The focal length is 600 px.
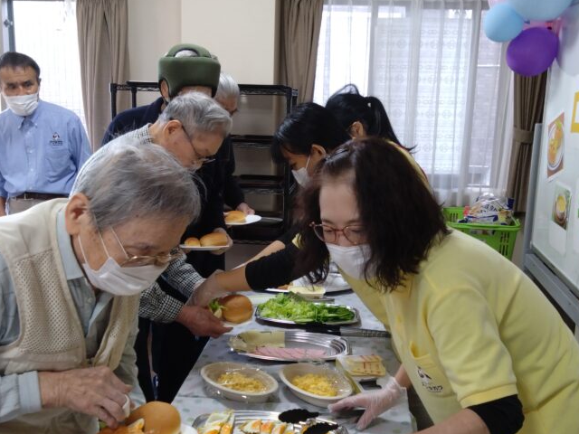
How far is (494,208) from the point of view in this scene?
376 cm

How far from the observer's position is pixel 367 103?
2.58m

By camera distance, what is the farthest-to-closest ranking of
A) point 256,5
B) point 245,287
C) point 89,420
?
point 256,5, point 245,287, point 89,420

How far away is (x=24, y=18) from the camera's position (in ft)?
15.7

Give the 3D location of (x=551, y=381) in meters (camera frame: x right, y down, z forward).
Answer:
(0.54, 0.34, 1.23)

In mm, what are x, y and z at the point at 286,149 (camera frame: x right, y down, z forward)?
(-12, -243, 2175)

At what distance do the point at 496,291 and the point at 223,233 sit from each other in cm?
138

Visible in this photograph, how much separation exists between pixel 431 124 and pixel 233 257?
1.86 meters

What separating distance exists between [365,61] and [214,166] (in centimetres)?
242

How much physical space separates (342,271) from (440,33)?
137 inches

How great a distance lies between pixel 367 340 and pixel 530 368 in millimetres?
921

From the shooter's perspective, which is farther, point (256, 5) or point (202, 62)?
point (256, 5)

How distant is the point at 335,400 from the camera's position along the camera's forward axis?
1563 mm

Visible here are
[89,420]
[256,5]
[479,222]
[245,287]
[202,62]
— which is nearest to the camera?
[89,420]

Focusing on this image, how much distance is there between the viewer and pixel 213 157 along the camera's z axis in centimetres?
247

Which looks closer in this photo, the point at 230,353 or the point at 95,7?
the point at 230,353

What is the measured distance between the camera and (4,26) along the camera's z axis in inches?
187

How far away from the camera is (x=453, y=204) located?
469cm

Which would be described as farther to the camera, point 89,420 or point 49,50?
point 49,50

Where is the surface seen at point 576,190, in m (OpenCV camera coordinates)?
(1.25, -0.12, 2.63)

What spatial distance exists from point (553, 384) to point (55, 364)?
1.00 m

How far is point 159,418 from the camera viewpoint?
1253mm

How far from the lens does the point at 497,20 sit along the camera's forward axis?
10.1 ft
